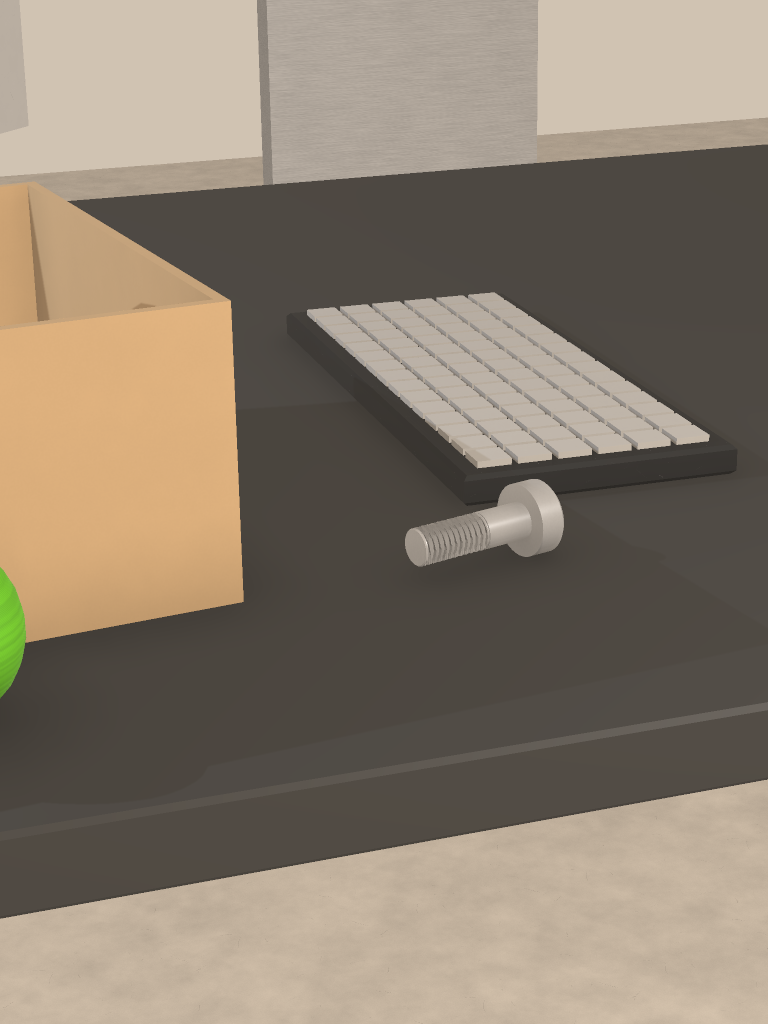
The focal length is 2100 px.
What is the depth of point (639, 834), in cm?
204.1
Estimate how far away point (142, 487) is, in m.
0.781
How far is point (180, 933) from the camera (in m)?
1.883
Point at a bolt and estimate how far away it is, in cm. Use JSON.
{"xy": [509, 523], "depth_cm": 83.9}
